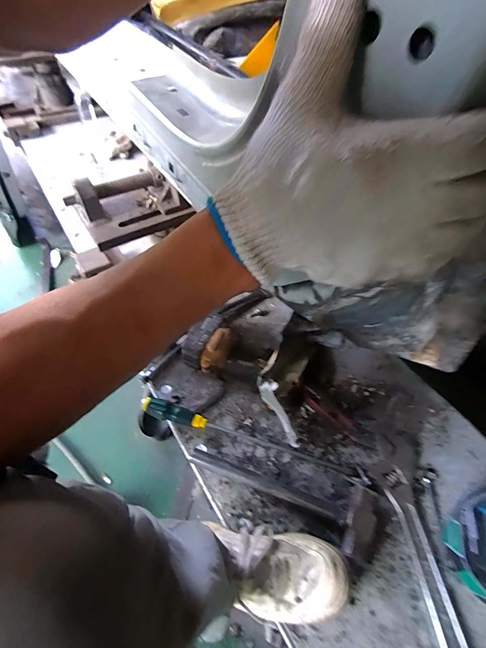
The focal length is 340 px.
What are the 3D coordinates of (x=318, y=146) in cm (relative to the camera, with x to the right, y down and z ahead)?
(3.6, -8.4, 16.3)

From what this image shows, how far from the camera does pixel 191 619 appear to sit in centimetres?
20.8

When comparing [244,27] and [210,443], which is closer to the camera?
[210,443]

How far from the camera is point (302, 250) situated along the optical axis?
0.199 meters

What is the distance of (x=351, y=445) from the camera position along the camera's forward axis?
0.657 m

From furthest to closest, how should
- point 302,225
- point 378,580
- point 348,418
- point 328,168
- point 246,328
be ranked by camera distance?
point 246,328 → point 348,418 → point 378,580 → point 302,225 → point 328,168

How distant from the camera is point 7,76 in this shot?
1.823 meters

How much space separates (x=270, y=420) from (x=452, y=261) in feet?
1.584

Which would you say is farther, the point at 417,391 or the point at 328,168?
the point at 417,391

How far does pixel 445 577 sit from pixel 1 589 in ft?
2.127

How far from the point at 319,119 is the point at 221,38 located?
786 millimetres

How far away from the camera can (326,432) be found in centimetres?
66.8

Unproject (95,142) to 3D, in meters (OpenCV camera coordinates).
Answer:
(-0.580, -0.714, 1.352)

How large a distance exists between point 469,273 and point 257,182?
195 mm

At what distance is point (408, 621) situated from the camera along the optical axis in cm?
50.7

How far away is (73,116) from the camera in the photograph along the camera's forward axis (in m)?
1.456

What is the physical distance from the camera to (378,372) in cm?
76.3

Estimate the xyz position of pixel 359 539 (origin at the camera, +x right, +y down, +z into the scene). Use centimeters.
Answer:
(18.1, 33.4, 53.4)

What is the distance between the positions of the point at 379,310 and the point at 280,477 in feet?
1.364

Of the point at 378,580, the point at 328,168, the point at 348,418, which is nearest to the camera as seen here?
the point at 328,168

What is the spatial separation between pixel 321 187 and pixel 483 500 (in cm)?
57.2

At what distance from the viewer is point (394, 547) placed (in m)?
0.562
